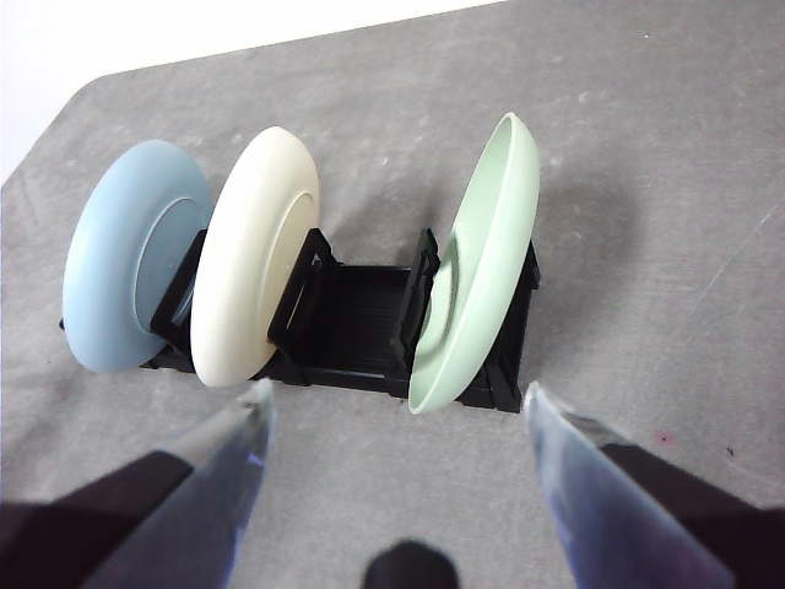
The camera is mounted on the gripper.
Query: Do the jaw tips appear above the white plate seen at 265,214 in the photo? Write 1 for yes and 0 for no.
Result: 0.
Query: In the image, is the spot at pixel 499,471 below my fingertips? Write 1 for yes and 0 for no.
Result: 1.
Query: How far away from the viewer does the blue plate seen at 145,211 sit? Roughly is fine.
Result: 43cm.
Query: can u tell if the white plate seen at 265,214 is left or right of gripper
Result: Left.
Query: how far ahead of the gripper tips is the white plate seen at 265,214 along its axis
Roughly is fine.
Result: 23cm.
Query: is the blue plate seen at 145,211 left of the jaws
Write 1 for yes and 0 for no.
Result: 1
